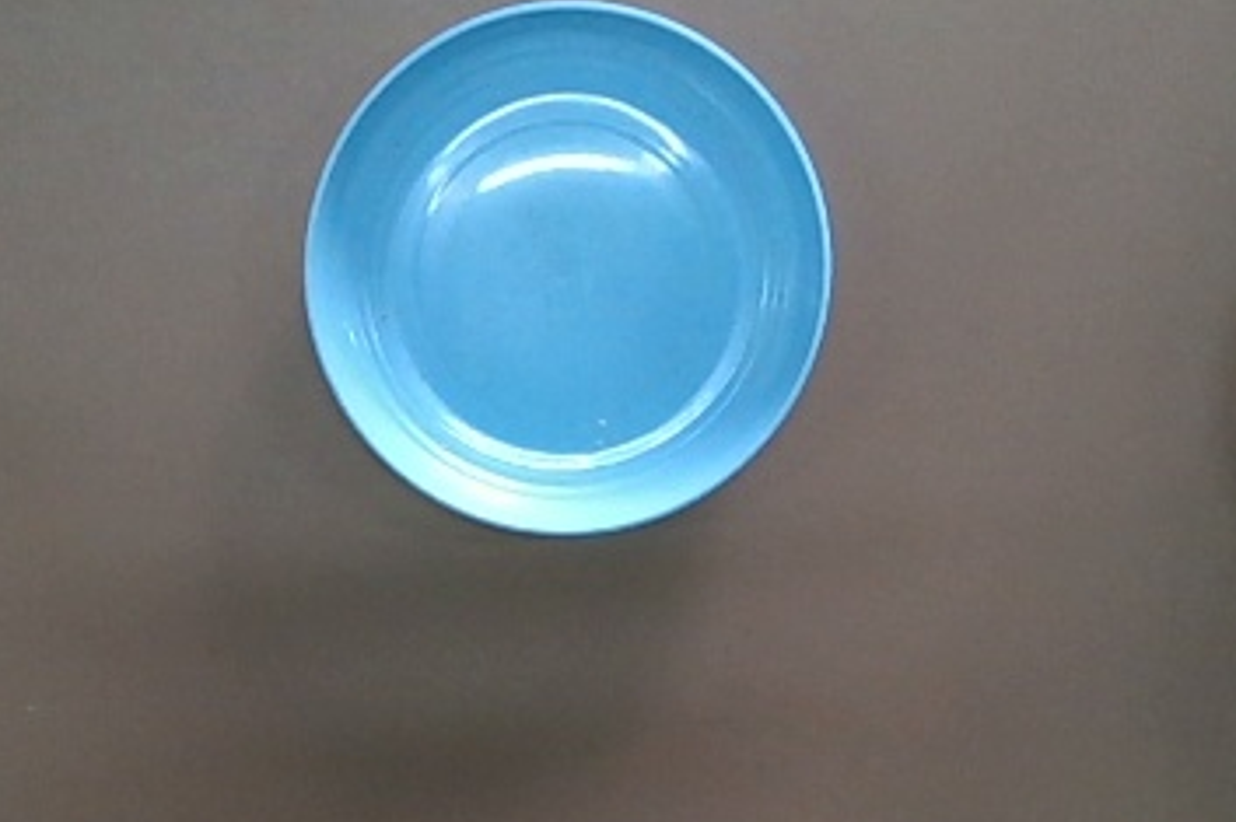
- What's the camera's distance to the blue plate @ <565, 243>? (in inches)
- About 20.8 in.
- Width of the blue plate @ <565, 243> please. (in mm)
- I'd put it at 196 mm.
